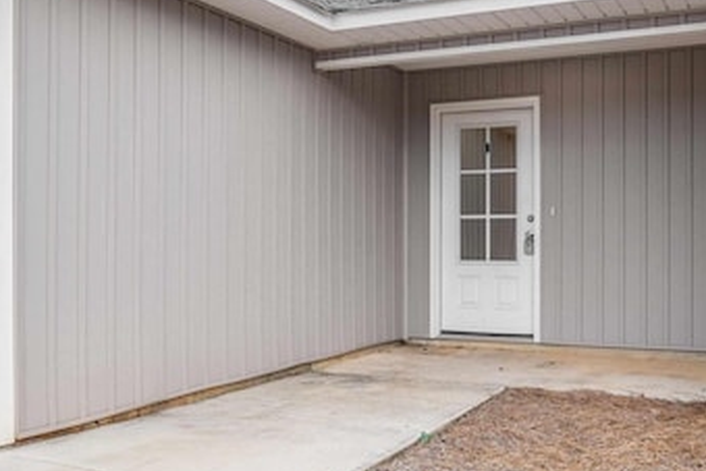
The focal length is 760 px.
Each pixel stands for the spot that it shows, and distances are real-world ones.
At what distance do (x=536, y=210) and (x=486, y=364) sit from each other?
1572 mm

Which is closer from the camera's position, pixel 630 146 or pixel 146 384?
pixel 146 384

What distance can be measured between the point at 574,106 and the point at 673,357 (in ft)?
7.77

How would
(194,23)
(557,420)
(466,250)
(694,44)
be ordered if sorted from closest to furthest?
(557,420) < (194,23) < (694,44) < (466,250)

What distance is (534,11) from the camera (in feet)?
16.6

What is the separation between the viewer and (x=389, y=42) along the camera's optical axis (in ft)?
19.5

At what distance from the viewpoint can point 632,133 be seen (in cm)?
637

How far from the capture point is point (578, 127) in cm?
662

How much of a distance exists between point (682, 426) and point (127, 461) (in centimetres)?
286

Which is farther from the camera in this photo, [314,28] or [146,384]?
[314,28]

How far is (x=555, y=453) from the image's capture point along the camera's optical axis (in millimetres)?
3647

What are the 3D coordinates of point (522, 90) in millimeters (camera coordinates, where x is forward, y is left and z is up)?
(6892, -1570, 1341)

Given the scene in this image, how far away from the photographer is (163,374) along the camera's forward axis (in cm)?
483

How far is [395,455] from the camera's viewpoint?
371cm

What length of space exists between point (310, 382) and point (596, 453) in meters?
2.47

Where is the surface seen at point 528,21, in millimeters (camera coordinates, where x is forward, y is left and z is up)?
(5295, -1250, 1516)

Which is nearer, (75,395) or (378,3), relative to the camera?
(75,395)

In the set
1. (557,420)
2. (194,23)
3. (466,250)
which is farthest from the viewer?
(466,250)

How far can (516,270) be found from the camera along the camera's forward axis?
694 centimetres

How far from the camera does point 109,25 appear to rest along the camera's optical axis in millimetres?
4496

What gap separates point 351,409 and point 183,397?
110 centimetres

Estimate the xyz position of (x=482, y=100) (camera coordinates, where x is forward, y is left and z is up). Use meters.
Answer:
(7.07, -1.23, 1.27)

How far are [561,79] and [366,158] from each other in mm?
1905
